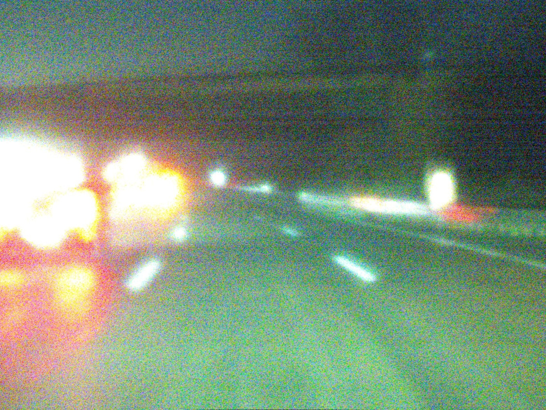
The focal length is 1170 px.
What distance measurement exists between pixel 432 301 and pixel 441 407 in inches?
300

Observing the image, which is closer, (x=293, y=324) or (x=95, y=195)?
(x=293, y=324)

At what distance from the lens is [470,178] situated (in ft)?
137

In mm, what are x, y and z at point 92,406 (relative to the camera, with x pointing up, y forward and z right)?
(-1402, 8193, -1264)

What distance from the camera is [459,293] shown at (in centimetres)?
1682

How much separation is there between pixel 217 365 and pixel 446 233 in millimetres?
32718

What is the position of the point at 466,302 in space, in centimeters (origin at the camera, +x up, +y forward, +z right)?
(-127, 1533, 253)

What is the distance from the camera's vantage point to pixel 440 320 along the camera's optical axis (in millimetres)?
13071

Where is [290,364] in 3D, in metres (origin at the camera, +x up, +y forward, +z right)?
(-1.38, 10.22, 0.15)

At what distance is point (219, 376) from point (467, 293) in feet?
26.3

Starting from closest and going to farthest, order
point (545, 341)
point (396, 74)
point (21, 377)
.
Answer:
point (21, 377) → point (545, 341) → point (396, 74)

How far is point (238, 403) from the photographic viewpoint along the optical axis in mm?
8295

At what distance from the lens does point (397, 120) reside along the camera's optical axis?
60122mm

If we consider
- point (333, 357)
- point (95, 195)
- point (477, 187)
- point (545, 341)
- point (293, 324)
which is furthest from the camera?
point (477, 187)

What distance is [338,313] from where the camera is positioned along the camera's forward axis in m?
14.5

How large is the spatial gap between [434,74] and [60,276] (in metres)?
40.1

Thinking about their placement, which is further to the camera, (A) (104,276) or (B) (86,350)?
(A) (104,276)

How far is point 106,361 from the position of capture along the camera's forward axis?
10321mm

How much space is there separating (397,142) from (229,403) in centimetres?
5266

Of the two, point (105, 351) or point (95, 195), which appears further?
point (95, 195)

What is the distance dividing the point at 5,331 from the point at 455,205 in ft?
103

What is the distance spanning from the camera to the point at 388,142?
2390 inches

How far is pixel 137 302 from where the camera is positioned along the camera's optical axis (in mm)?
15359
